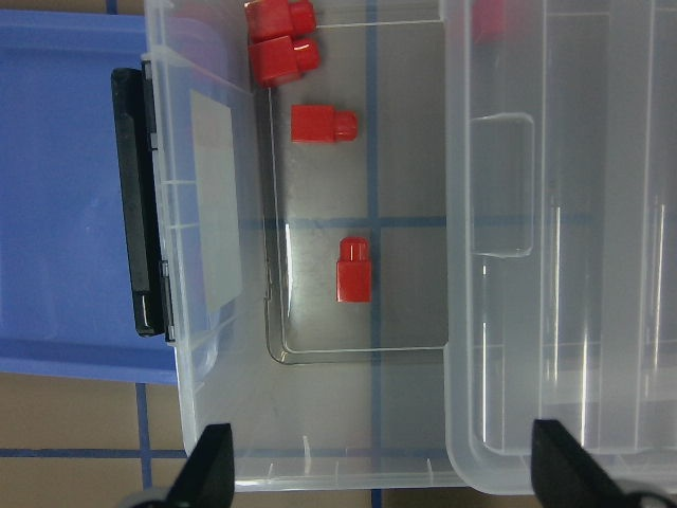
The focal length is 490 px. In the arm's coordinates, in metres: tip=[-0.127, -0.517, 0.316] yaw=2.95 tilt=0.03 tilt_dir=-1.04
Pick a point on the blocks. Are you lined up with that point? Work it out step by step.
Blocks: pixel (353, 269)
Spot straight below the gripper: (363, 291)
Error right in the image ≈ -0.008 m
Error up in the image ≈ 0.020 m
Image right, in the arm's axes = (cos(yaw), sin(yaw)) = (cos(2.95), sin(2.95)) = (-0.982, 0.190)
Image up, in the arm's axes = (-sin(yaw), cos(yaw)) = (-0.190, -0.982)
Move = error right × image right + error up × image up = -0.008 × (-0.982, 0.190) + 0.020 × (-0.190, -0.982) = (0.004, -0.021) m
Target = tip + move = (-0.127, -0.517) + (0.004, -0.021) = (-0.123, -0.538) m
Length of the move = √(0.004² + (-0.021)²) = 0.021 m
Lined up (within 0.02 m)? 0.021 ≥ 0.02, so no
